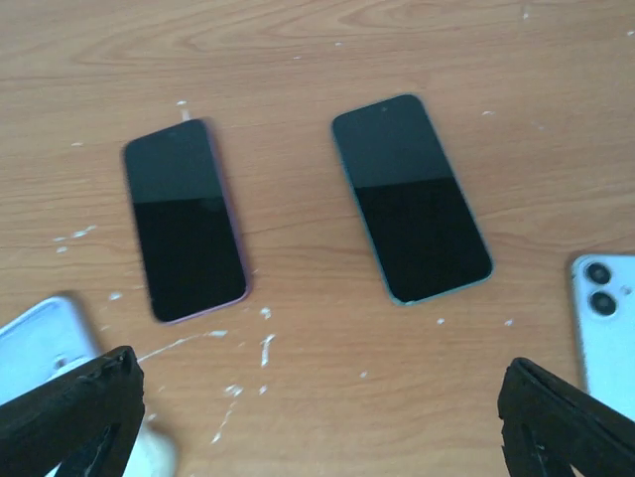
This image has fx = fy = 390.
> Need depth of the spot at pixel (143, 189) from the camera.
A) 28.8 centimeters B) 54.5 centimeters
A)
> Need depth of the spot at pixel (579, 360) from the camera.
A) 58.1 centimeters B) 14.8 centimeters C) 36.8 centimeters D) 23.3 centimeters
D)
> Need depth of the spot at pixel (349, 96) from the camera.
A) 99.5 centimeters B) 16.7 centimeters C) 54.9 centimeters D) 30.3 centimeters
D)
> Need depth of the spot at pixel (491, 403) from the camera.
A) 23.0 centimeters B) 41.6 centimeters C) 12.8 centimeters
A)
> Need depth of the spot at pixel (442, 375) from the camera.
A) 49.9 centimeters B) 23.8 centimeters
B)
